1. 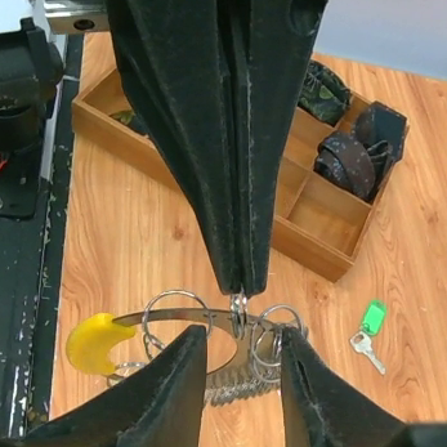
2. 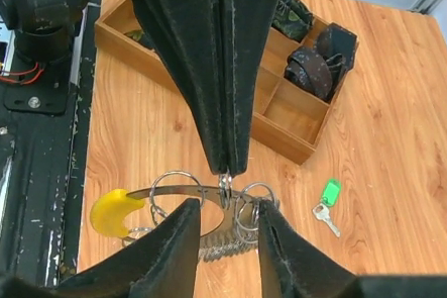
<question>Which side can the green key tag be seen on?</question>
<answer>Right</answer>
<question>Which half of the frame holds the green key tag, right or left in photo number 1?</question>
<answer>Right</answer>
